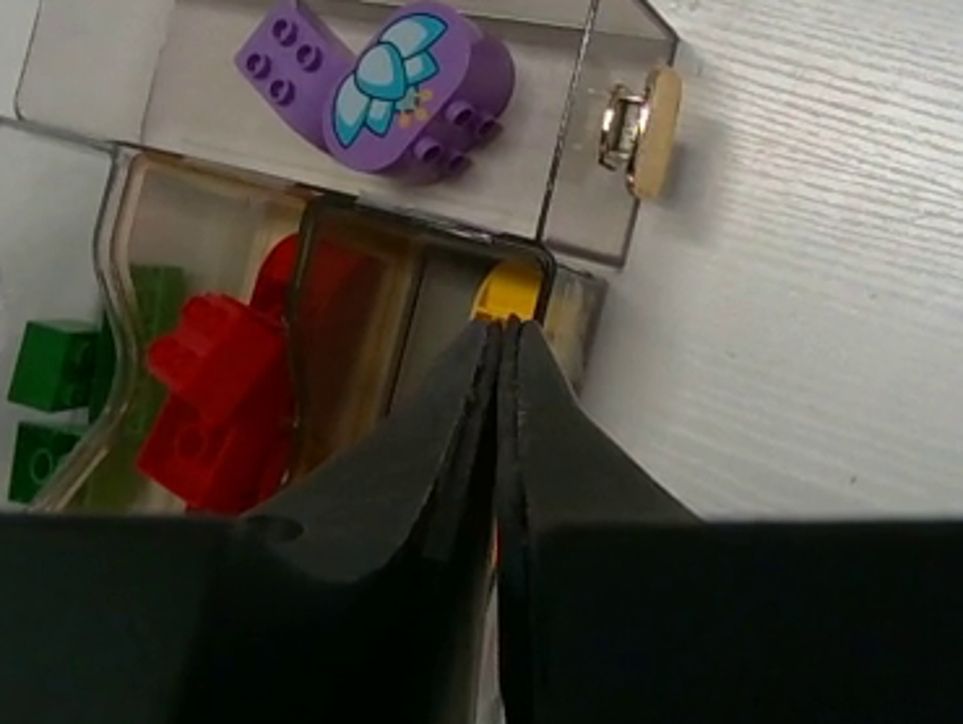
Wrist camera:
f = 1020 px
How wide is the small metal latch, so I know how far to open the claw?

2.2 cm

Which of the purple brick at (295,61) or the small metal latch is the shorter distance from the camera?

the small metal latch

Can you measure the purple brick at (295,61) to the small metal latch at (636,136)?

14.4 cm

